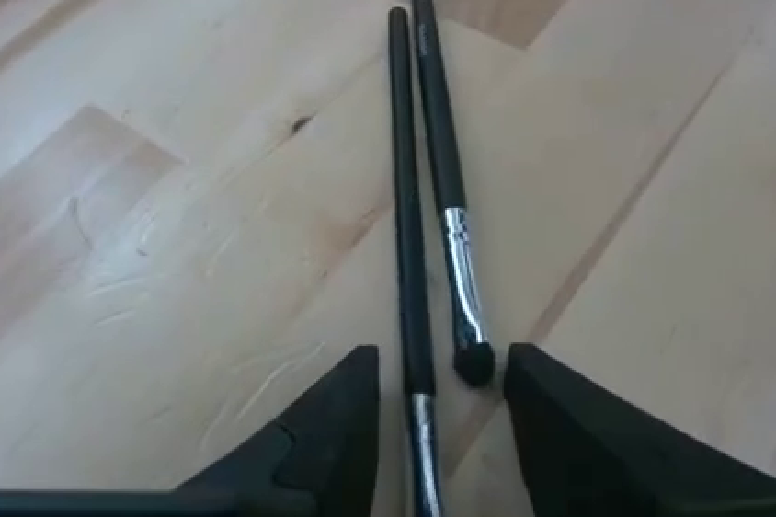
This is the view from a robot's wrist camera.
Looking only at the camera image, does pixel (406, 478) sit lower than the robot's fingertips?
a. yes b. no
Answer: a.
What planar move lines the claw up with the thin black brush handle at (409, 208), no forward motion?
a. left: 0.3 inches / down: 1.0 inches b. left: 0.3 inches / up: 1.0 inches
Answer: b.
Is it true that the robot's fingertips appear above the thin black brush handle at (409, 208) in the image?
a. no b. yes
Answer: a.
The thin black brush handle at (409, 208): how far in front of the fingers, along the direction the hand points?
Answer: 0.5 inches
